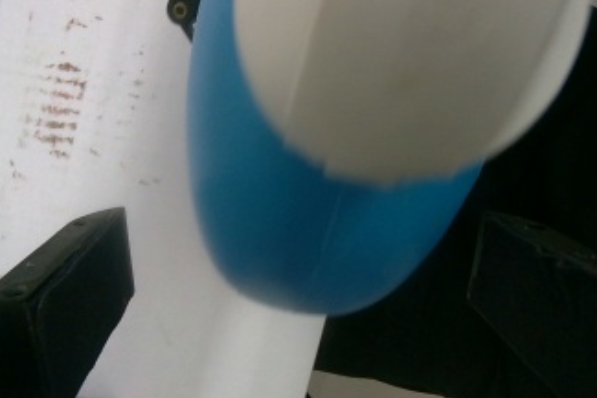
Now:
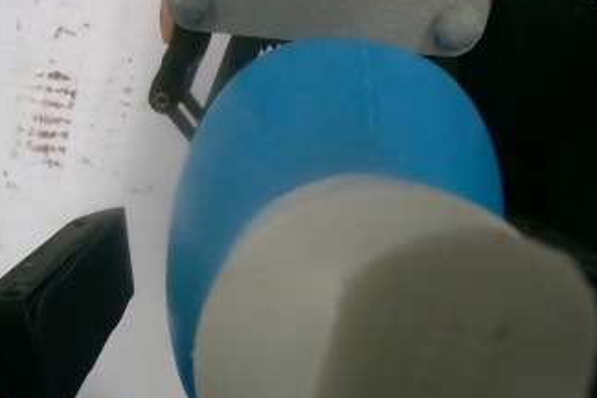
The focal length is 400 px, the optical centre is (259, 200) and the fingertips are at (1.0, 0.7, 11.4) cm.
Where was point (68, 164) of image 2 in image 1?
[76, 154]
